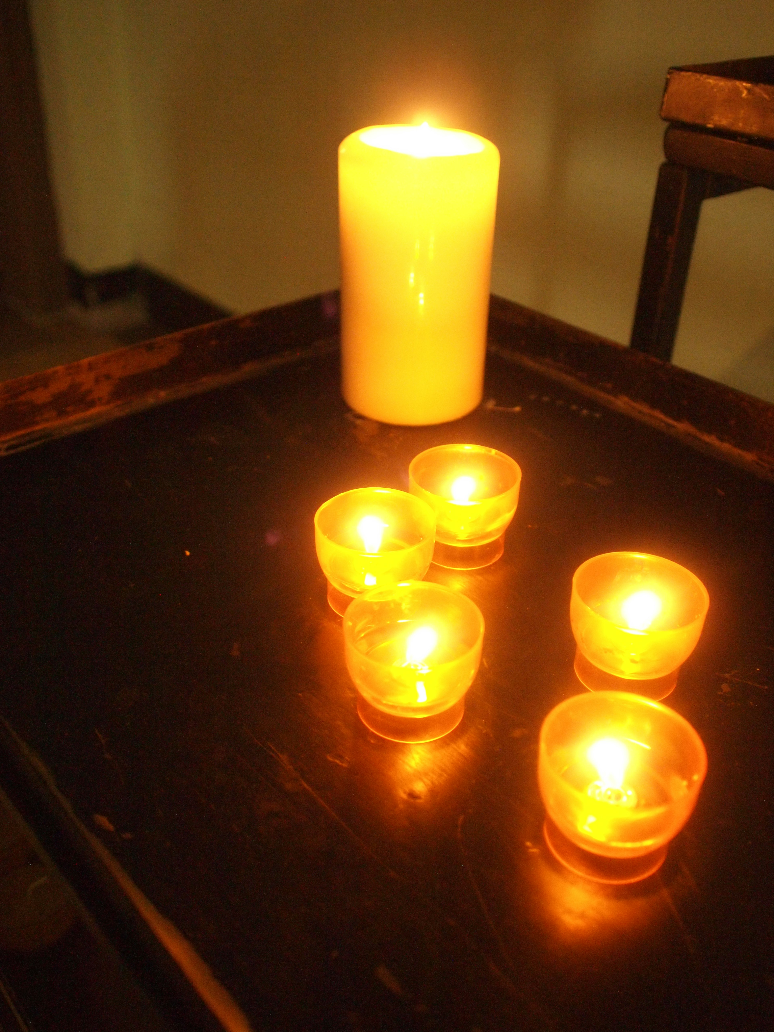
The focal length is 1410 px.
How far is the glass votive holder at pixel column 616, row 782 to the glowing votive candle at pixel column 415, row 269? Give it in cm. 29.1 cm
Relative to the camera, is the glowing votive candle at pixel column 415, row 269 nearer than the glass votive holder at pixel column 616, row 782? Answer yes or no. No
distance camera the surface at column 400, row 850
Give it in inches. 18.5 in
